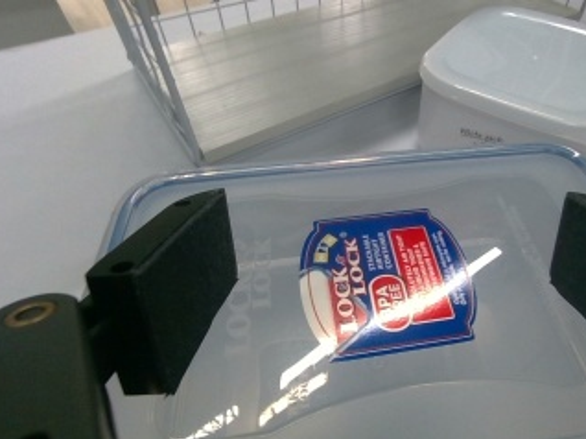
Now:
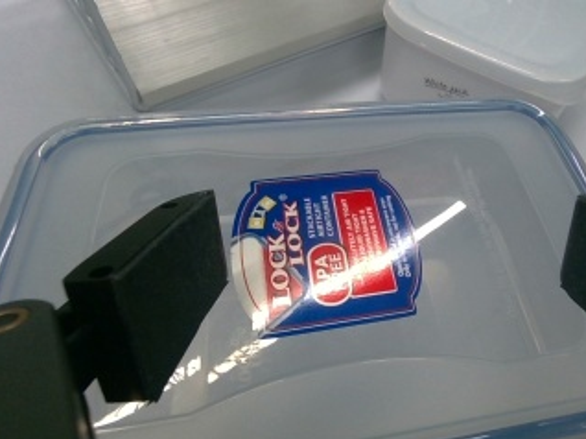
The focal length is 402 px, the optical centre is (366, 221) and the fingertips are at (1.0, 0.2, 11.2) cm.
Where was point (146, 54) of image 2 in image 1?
[208, 118]
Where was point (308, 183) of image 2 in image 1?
[365, 221]
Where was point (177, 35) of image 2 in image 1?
[234, 101]
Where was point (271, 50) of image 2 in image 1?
[317, 110]
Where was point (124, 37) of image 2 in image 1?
[188, 105]
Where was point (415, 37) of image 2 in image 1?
[447, 91]
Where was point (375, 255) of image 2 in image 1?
[431, 285]
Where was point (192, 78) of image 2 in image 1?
[248, 137]
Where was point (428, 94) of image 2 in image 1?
[464, 143]
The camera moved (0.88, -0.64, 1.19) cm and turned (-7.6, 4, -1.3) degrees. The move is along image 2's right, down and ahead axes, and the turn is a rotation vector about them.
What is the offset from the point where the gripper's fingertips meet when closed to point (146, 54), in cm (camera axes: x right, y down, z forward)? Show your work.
In image 1: (208, 118)
Lens distortion: small, but the shift is too small to rely on once the turn is undone
Depth by eye ≈ 24.0 cm
Right of the camera ≈ -13.3 cm
Down from the camera ≈ -10.1 cm
Offset = (right, down, depth) - fingertips = (-13.3, -10.1, 24.0) - (1.0, 0.2, 11.2) = (-14.3, -10.3, 12.8) cm
Between the fingers? no
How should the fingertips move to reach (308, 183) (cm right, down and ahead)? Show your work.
In image 1: (365, 221)
Lens distortion: small
With the camera's turn undone = (365, 221) rotated by (7.6, -4, 1.3) degrees = (337, 167)
Shift in x = 337 - 308 = 29 px
Pixels from centre = 337 - 366 = -29 px
Depth = (focal length * move right - pixels from centre * move ahead) / shift = (402 * 0.88 - (-29) * 1.19) / 29 = (353.76 - (-34.51)) / 29 = 388.27 / 29 = 13.4 cm
Right of the camera = (x - centre x) * depth / focal length = (308 - 366) * 13.4 / 402 = -1.9 cm
Down from the camera = (y - centre y) * depth / focal length = (183 - 221) * 13.4 / 402 = -1.3 cm
Offset = (right, down, depth) - fingertips = (-1.9, -1.3, 13.4) - (1.0, 0.2, 11.2) = (-2.9, -1.5, 2.2) cm
Between the fingers? no
